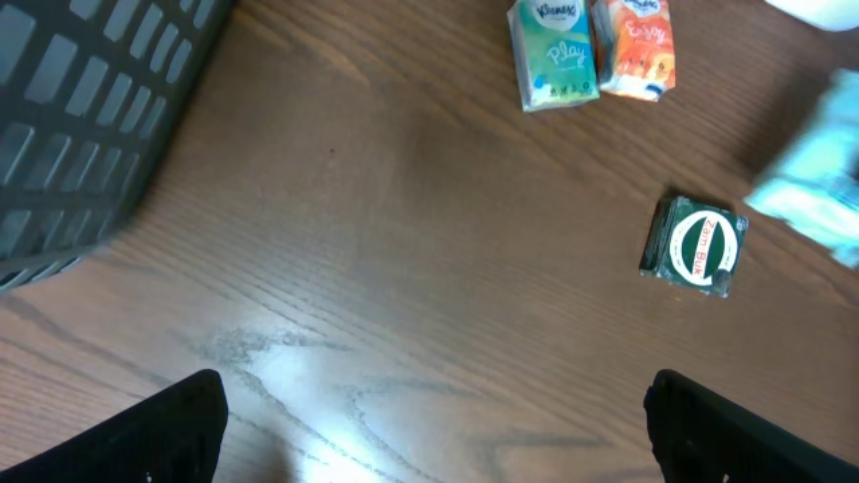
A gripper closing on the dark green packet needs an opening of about 2.7 in.
